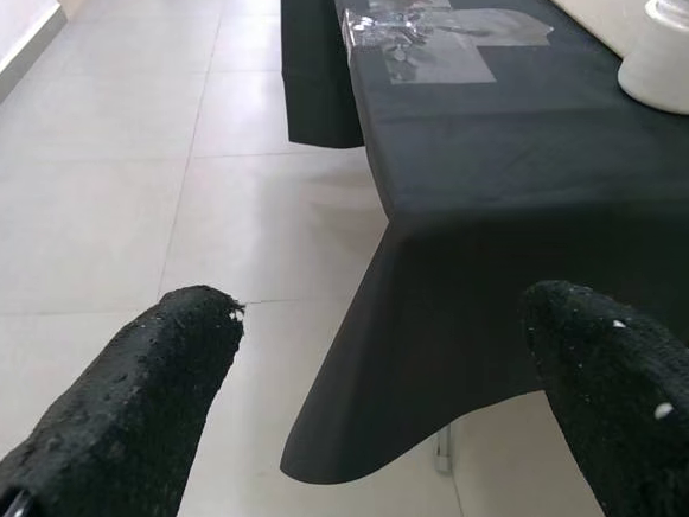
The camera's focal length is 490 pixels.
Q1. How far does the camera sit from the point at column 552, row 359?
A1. Looks like 88 mm.

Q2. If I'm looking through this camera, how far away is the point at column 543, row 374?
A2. It's 92 mm away.

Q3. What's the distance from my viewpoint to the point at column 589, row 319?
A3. Approximately 79 mm.

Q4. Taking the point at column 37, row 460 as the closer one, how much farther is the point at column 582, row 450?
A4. The point at column 582, row 450 is 25 mm farther back.

